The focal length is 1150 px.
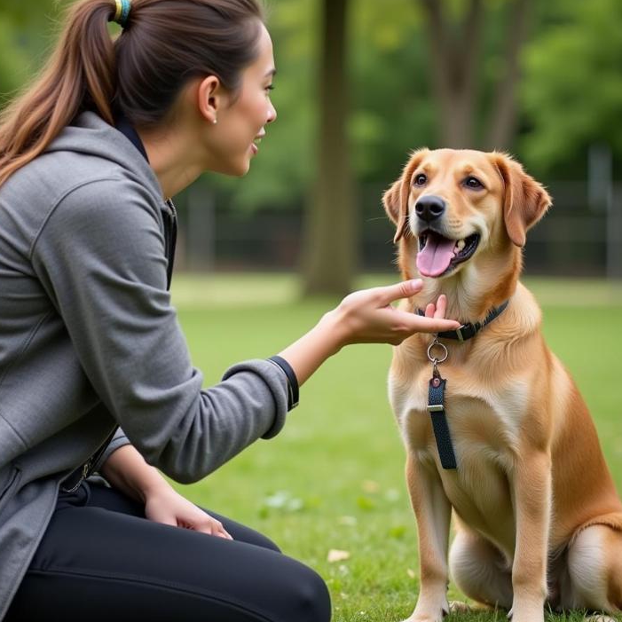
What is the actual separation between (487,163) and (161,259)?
5.04ft

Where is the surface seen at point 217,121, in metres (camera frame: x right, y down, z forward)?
(-0.27, -0.55, 3.30)

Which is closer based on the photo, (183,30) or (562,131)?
(183,30)

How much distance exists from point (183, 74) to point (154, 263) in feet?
1.82

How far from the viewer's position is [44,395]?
9.76ft

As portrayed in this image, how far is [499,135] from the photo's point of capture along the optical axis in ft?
80.3

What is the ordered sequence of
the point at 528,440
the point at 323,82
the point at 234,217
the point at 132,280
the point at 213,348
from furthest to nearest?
the point at 234,217
the point at 323,82
the point at 213,348
the point at 528,440
the point at 132,280

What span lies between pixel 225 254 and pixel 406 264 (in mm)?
32172

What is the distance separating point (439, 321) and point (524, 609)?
1.01 meters

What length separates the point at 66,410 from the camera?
302cm

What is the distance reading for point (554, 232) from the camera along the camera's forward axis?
1281 inches

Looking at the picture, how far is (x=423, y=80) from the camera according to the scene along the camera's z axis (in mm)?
45052

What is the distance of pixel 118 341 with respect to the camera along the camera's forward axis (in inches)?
114

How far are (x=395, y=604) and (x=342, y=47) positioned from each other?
847 inches

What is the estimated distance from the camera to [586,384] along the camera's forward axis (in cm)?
1156

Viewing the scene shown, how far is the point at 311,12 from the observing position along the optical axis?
113ft

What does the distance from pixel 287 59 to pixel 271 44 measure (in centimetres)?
4261

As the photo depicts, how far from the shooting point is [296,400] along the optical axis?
130 inches

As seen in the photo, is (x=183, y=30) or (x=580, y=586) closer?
(x=183, y=30)

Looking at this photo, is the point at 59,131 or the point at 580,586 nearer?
the point at 59,131

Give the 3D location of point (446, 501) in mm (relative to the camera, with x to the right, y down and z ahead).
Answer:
(467, 656, 3969)

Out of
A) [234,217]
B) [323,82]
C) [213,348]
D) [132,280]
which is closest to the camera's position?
[132,280]

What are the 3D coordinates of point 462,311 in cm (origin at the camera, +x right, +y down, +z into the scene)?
(52, 0, 396)
